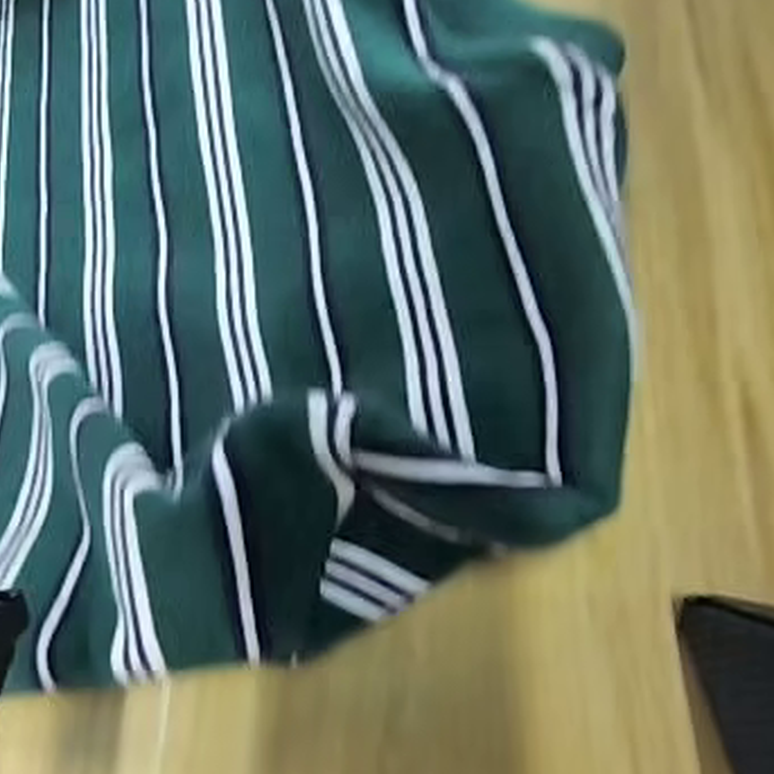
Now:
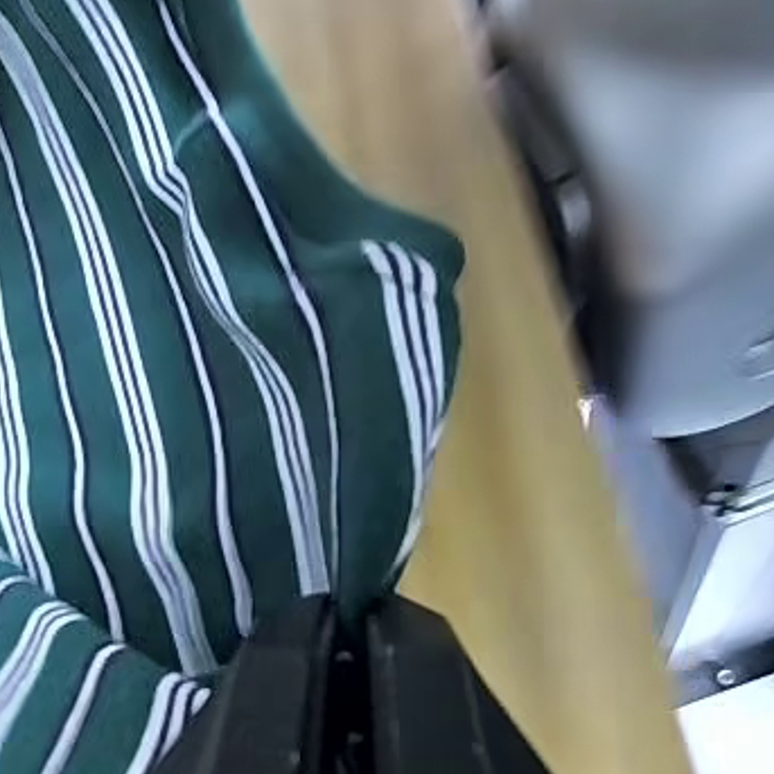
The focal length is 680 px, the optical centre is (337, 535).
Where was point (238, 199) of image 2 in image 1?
moved
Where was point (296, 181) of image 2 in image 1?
moved
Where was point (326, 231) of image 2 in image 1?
moved
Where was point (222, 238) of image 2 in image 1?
moved
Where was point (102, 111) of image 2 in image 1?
out of view
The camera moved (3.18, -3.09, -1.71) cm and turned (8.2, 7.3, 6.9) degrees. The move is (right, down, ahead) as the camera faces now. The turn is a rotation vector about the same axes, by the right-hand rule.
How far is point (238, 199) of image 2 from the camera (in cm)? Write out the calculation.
Same point in image 1: it moved, so can't triangulate
Depth by eye ≈ 14.5 cm
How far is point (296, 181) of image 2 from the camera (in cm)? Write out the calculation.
Same point in image 1: it moved, so can't triangulate
Depth by eye ≈ 14.4 cm
